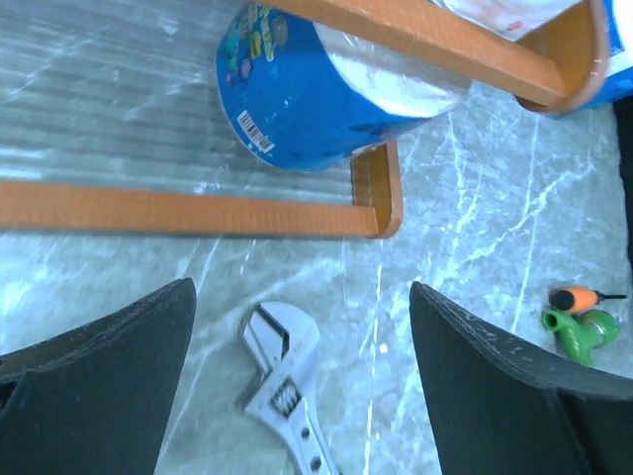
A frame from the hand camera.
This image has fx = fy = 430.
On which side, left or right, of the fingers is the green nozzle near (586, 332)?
Pretty sure it's right.

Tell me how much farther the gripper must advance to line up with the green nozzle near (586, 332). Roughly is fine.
12 centimeters along the approach axis.

